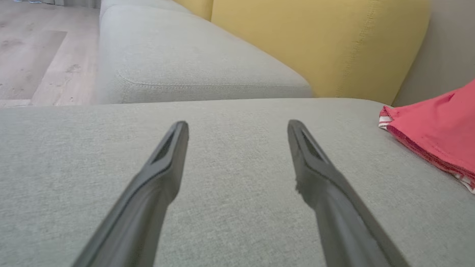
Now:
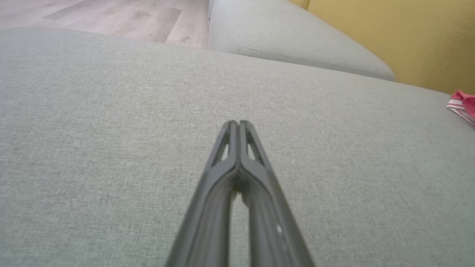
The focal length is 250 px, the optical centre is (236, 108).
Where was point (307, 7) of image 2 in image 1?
[210, 18]
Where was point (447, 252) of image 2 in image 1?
out of view
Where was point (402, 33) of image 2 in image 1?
[308, 39]
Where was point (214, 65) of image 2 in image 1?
[49, 153]
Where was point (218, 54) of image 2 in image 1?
[67, 121]
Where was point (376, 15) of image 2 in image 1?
[279, 21]
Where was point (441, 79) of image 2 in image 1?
[353, 83]
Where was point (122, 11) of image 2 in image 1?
out of view
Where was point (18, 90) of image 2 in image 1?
out of view
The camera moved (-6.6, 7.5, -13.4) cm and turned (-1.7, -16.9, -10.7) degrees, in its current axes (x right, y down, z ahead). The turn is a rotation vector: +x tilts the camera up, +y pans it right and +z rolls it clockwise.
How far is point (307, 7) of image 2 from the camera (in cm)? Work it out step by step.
In image 1: (210, 18)
Lens distortion: small
Corrected for the turn = (210, 18) rotated by (1.7, 16.9, 10.7) degrees = (303, 11)
Disparity in x = 303 - 307 = -4 px, too small to triangulate
Estimated depth ~ 169.8 cm
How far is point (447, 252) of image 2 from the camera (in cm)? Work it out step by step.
In image 1: out of view, so can't triangulate
Estimated depth ~ 19.8 cm
